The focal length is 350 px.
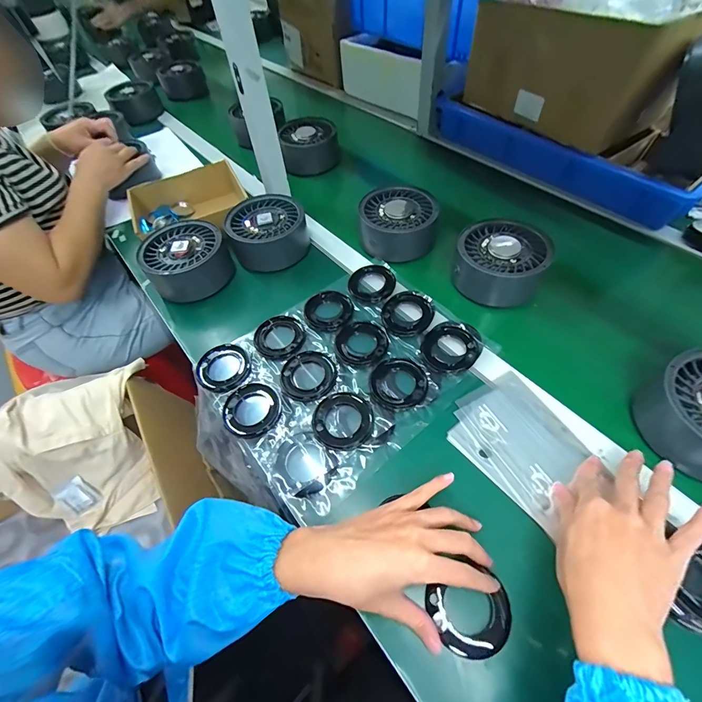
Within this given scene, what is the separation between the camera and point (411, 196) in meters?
0.649

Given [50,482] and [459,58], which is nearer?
[50,482]

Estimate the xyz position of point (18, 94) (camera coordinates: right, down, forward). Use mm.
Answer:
(-960, -740, 1023)

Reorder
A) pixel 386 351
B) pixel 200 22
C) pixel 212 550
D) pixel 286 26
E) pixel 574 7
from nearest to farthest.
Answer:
pixel 212 550
pixel 386 351
pixel 574 7
pixel 286 26
pixel 200 22

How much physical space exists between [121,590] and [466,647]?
1.065 feet

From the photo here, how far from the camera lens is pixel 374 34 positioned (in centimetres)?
100.6

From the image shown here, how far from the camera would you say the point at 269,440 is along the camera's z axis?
0.451 m

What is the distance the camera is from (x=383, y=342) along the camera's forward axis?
52.4 centimetres

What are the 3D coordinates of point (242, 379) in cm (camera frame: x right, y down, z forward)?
(-15.4, 4.0, 50.2)

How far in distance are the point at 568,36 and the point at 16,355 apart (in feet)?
4.123

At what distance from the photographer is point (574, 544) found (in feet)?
1.020

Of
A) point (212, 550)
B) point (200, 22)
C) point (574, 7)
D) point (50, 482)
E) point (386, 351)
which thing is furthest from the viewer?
point (200, 22)

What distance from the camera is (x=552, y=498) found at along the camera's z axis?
389mm

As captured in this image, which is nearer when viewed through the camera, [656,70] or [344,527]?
[344,527]

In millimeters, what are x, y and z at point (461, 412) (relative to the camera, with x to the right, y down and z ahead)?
(142, 79, 456)

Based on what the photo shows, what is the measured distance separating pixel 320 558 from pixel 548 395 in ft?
1.133

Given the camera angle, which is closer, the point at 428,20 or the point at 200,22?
the point at 428,20

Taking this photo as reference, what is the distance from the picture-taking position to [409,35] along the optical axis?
3.119 ft

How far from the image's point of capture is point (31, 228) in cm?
64.0

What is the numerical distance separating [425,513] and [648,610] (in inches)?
6.79

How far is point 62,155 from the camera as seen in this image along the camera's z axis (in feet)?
2.887

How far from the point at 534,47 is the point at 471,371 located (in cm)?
61.9

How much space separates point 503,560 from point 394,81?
126.0 centimetres
